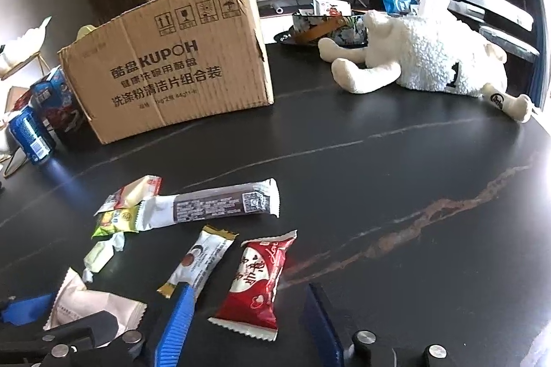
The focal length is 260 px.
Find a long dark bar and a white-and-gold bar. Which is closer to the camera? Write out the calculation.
Long dark bar: at (215, 204), depth: about 17.3 cm
White-and-gold bar: at (202, 260), depth: about 15.3 cm
Depths: 15.3 < 17.3
Closer: white-and-gold bar
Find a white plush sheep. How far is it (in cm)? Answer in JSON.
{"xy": [428, 55], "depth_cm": 20.5}
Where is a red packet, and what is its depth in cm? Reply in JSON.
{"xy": [256, 285], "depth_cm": 12.6}
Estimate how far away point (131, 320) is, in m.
0.142
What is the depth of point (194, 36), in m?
0.201
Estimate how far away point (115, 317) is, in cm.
12.7
